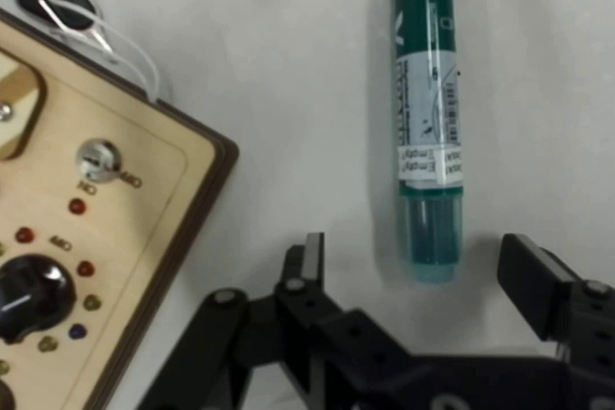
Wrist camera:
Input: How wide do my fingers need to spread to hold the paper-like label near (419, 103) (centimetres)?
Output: I'd say 2 cm.
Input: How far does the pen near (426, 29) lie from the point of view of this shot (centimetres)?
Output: Approximately 14 cm.
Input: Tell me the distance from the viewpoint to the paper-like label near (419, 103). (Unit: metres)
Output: Around 0.15 m.
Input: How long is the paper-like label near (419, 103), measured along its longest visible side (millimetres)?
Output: It comes to about 47 mm.
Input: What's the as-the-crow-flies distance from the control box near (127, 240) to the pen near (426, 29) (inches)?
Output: Roughly 5 in in a straight line.
